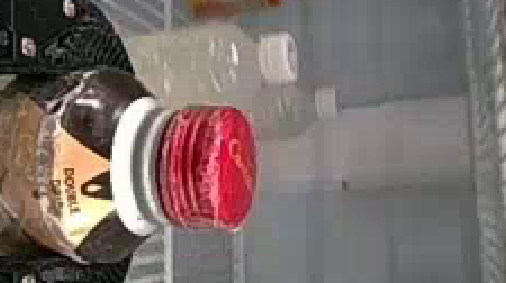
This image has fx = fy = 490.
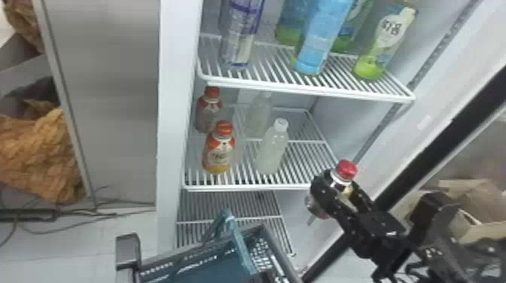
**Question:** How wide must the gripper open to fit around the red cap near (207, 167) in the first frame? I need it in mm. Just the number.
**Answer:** 31

